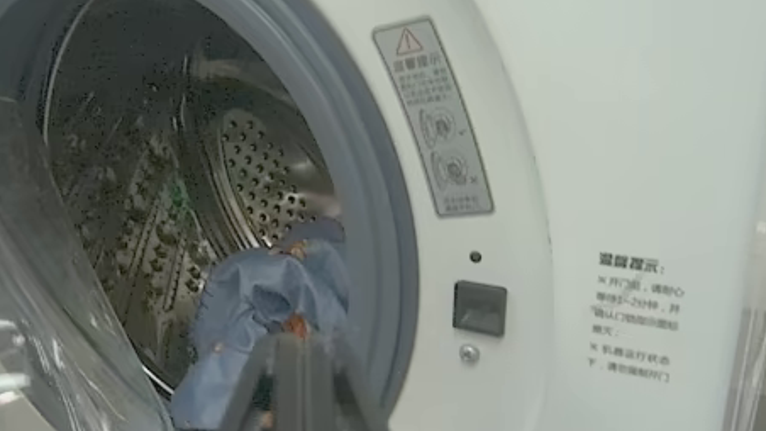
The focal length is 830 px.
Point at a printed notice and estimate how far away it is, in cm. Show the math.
Position in the image: (410, 48)
Edges: (402, 24), (470, 214)
Size in the image = sqrt((470 - 402)^2 + (214 - 24)^2) = 202 px
Real size ≈ 8.0 cm
Distance from the camera = focal length * real size / size in the image = 830 * 8.0 / 202 = 32.9 cm
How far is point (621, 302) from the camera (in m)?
0.295
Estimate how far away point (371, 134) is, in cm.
34.9
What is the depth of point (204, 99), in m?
0.839
